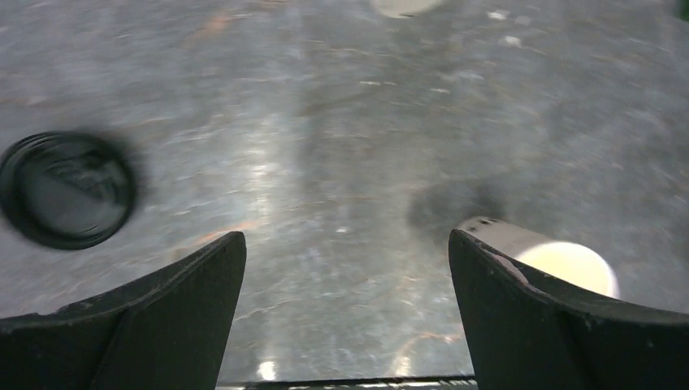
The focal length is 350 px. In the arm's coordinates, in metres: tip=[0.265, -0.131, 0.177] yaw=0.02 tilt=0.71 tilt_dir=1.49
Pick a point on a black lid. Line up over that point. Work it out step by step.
Black lid: at (67, 184)
Where the gripper would land: (331, 184)
Offset right in the image: about -0.212 m
Offset up in the image: about 0.007 m
Image right, in the arm's axes = (cos(yaw), sin(yaw)) = (cos(0.02), sin(0.02)) = (1.000, 0.020)
Image up, in the arm's axes = (-sin(yaw), cos(yaw)) = (-0.020, 1.000)
Move = offset right * image right + offset up * image up = -0.212 * (1.000, 0.020) + 0.007 * (-0.020, 1.000) = (-0.212, 0.003) m
New position = tip + move = (0.265, -0.131) + (-0.212, 0.003) = (0.053, -0.128) m
Distance to move = sqrt((-0.212)^2 + 0.003^2) = 0.212 m
Lined up before the move (within 0.02 m)? 0.212 >= 0.02, so no
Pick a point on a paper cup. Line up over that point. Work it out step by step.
Paper cup: at (568, 260)
Where the gripper would land: (331, 184)
Offset right in the image: about 0.148 m
Offset up in the image: about -0.037 m
Image right, in the arm's axes = (cos(yaw), sin(yaw)) = (cos(0.02), sin(0.02)) = (1.000, 0.020)
Image up, in the arm's axes = (-sin(yaw), cos(yaw)) = (-0.020, 1.000)
Move = offset right * image right + offset up * image up = 0.148 * (1.000, 0.020) + (-0.037) * (-0.020, 1.000) = (0.149, -0.034) m
New position = tip + move = (0.265, -0.131) + (0.149, -0.034) = (0.414, -0.165) m
Distance to move = sqrt(0.149^2 + (-0.034)^2) = 0.153 m
Lined up before the move (within 0.02 m)? 0.153 >= 0.02, so no
